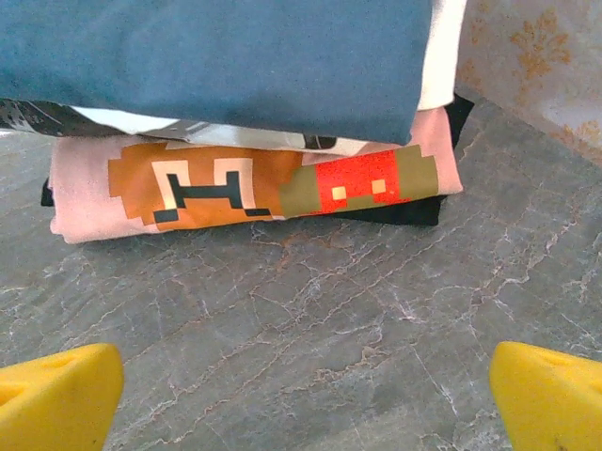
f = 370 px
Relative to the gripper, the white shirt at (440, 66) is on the right.
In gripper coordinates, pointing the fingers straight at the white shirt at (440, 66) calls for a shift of 6.7 centimetres right and 6.3 centimetres up.
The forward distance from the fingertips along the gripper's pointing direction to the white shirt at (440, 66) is 13.0 centimetres.
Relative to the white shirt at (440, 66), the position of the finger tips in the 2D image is lower.
